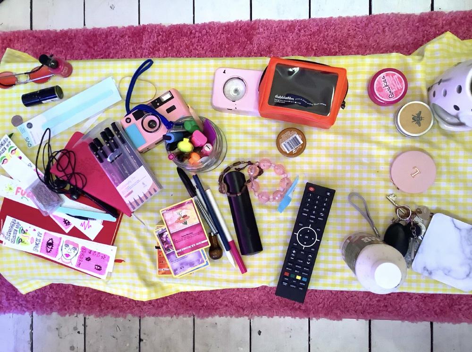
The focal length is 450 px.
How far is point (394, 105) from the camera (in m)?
0.777
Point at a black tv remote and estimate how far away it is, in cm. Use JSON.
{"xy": [304, 242], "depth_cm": 77.6}
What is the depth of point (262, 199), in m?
0.794
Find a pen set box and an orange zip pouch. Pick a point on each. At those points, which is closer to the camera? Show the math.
Pen set box: at (121, 163), depth ≈ 79.4 cm
Orange zip pouch: at (302, 92), depth ≈ 71.3 cm
Depths: 71.3 < 79.4
Closer: orange zip pouch
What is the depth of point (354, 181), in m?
0.787
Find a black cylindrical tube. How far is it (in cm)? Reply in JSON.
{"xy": [243, 214], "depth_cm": 78.5}
